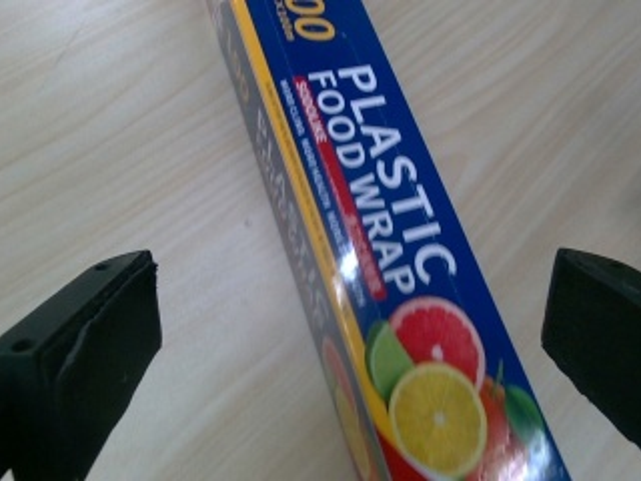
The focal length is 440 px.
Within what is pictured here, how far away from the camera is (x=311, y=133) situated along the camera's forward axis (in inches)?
5.91

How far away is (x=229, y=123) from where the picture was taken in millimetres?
208

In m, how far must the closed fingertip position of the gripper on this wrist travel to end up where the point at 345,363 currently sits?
0.040

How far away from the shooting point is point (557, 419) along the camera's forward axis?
0.187 m

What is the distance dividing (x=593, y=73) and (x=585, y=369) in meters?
0.231

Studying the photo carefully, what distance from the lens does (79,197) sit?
18.6cm

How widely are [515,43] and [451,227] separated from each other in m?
0.166

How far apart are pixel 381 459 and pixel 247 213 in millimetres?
115

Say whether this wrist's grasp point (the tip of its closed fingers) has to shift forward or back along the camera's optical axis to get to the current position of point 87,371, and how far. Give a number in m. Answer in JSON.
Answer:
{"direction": "back", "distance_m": 0.048}

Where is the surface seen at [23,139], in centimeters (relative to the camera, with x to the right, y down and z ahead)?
(-13.4, -4.5, 19.0)

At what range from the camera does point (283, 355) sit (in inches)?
7.03

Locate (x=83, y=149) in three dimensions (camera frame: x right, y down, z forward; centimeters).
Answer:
(-10.8, -4.1, 19.3)

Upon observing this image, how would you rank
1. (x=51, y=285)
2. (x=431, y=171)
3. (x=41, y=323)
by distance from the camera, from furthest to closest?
(x=51, y=285)
(x=431, y=171)
(x=41, y=323)

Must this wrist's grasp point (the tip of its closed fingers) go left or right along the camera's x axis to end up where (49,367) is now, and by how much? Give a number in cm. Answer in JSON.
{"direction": "left", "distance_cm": 4.4}

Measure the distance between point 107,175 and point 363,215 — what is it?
0.399 ft

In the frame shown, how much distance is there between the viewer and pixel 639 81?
10.02 inches

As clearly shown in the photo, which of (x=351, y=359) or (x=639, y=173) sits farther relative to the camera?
(x=639, y=173)

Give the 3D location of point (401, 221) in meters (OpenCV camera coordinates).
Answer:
(0.026, -0.006, 0.143)

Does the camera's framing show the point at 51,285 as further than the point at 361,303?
Yes

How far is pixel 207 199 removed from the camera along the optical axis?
0.639 ft

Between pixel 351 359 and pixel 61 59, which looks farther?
pixel 61 59

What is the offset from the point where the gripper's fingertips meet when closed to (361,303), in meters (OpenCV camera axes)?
(0.006, 0.012, 0.019)

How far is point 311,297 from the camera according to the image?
0.543 ft

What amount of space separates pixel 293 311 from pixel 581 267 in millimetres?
121

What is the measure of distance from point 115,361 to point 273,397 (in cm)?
10.8

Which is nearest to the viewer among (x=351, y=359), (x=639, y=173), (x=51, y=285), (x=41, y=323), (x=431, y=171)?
(x=41, y=323)

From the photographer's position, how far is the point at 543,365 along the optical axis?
7.62 inches
